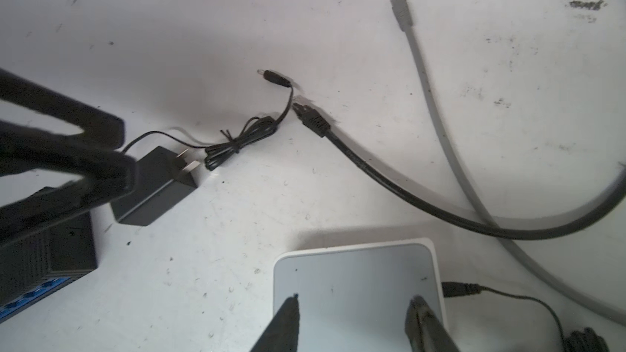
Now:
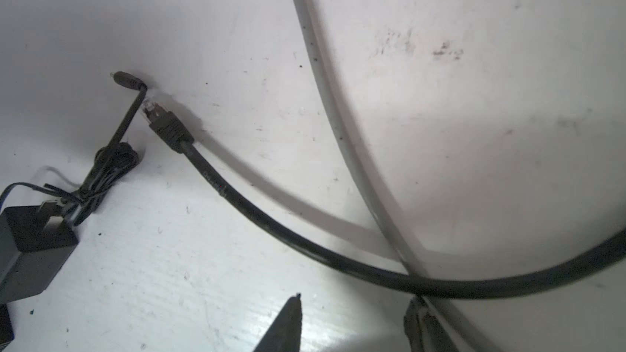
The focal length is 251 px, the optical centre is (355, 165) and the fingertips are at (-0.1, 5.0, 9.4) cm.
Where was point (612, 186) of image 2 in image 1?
[586, 181]
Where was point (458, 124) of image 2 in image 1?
[508, 140]
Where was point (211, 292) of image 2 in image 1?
[329, 229]
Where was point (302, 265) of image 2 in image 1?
[406, 213]
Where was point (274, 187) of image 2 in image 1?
[387, 162]
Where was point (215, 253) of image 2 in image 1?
[336, 202]
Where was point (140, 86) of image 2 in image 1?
[288, 85]
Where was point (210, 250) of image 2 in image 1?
[331, 199]
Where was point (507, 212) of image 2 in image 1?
[536, 191]
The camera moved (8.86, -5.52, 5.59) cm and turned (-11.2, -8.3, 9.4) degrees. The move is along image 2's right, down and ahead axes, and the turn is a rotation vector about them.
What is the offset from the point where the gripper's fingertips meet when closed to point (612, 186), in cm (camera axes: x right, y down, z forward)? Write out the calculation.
Same point in image 1: (586, 181)
Lens distortion: small
Without the rotation = (586, 181) rotated by (11.2, 8.3, -9.4) degrees = (666, 81)
Parallax in y = 81 − 186 = -105 px
Pixels from centre = 81 − 165 = -84 px
Depth = (focal length × move down − pixels from centre × move ahead) ÷ parallax = (251 × (-5.52) − (-84) × 5.59) ÷ (-105) = (-1385.52 − (-469.56)) ÷ (-105) = -915.96 ÷ (-105) = 8.7 cm
Right of the camera = (x − centre x) × depth ÷ focal length = (612 − 355) × 8.7 ÷ 251 = 8.9 cm
Down from the camera = (y − centre y) × depth ÷ focal length = (186 − 165) × 8.7 ÷ 251 = 0.7 cm
From the fingertips = (right, down, depth) − fingertips = (8.9, 0.7, 8.7) − (-0.1, 5.0, 9.4) = (9.0, -4.3, -0.7) cm
Would closing now pinch that exact spot? no
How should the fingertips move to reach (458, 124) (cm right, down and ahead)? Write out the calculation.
Same point in image 1: (508, 140)
Lens distortion: small
Without the rotation = (508, 140) rotated by (11.2, 8.3, -9.4) degrees = (562, 50)
Parallax in x = 562 − 458 = 104 px
Pixels from centre = 562 − 355 = 207 px
Depth = (focal length × move right − pixels from centre × move ahead) ÷ parallax = (251 × 8.86 − 207 × 5.59) ÷ 104 = (2223.86 − 1157.13) ÷ 104 = 1066.73 ÷ 104 = 10.3 cm
Right of the camera = (x − centre x) × depth ÷ focal length = (458 − 355) × 10.3 ÷ 251 = 4.2 cm
Down from the camera = (y − centre y) × depth ÷ focal length = (124 − 165) × 10.3 ÷ 251 = -1.7 cm
From the fingertips = (right, down, depth) − fingertips = (4.2, -1.7, 10.3) − (-0.1, 5.0, 9.4) = (4.3, -6.7, 0.9) cm
Would closing now pinch that exact spot? no
